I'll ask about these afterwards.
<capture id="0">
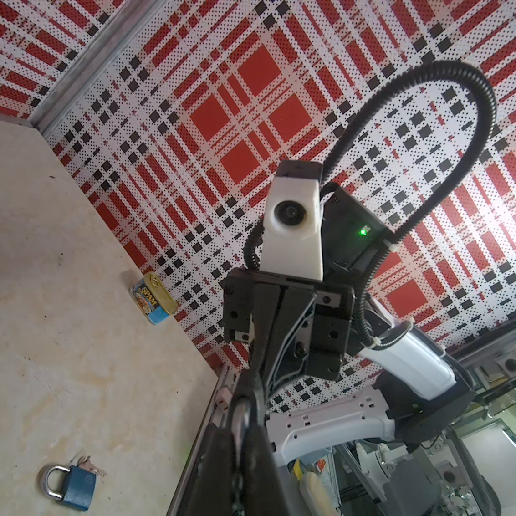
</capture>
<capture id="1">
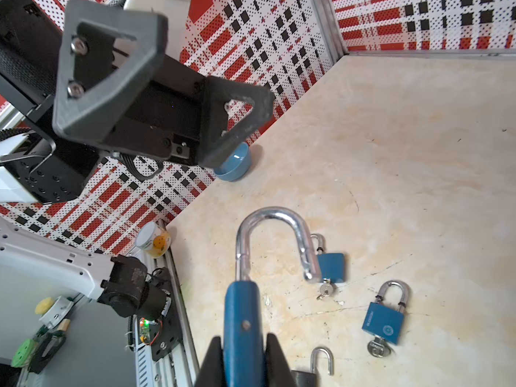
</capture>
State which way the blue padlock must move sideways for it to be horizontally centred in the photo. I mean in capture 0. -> right
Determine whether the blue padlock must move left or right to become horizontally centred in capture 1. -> left
